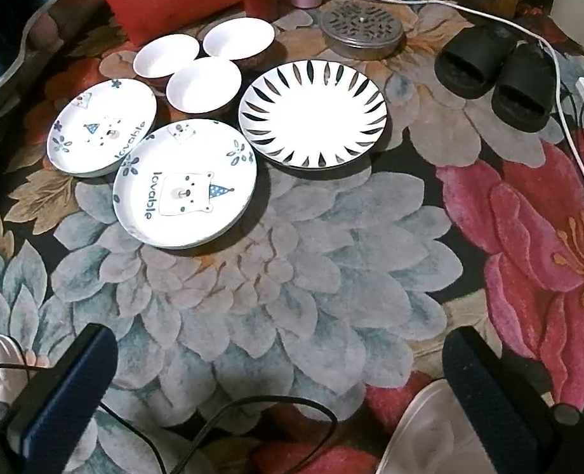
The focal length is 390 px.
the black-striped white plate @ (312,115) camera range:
52.3 cm
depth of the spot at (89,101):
54.2 cm
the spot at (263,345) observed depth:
39.6 cm
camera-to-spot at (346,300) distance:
41.4 cm
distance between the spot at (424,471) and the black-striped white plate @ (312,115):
45.1 cm
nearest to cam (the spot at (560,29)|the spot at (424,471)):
the spot at (424,471)
